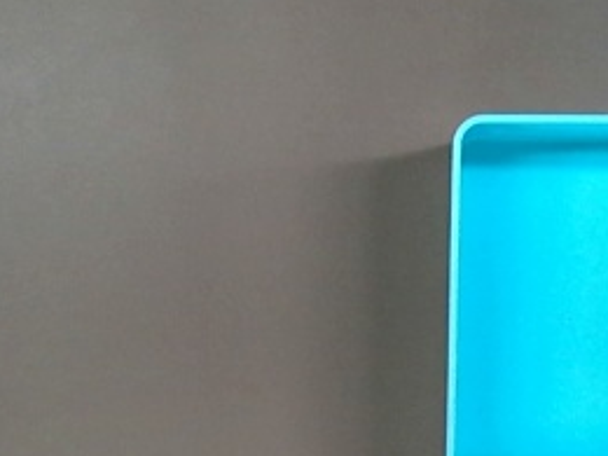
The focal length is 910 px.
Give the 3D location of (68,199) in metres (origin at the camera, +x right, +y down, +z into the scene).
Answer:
(-0.144, -0.017, 0.570)

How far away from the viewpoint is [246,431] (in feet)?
1.88

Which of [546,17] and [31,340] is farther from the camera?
[31,340]

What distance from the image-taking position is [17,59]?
0.57 metres

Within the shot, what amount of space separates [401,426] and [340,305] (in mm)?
87

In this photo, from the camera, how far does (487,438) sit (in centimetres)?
55.6

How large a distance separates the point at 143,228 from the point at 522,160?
235 mm

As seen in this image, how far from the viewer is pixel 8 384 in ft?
1.91

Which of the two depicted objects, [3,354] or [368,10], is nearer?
[368,10]

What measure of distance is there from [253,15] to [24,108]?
0.15 meters

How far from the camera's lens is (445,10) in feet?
1.78

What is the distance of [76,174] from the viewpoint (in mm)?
568

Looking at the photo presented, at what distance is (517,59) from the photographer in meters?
0.54

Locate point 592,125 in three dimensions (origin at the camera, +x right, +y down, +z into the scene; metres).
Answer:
(0.144, -0.051, 0.449)

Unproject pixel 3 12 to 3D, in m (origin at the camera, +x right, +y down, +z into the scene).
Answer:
(-0.180, -0.128, 0.564)

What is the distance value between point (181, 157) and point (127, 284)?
3.38 inches

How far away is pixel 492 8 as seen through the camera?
0.54m

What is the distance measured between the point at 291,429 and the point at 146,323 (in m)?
0.11

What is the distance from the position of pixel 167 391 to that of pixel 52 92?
0.20m

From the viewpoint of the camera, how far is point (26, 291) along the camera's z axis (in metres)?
0.58
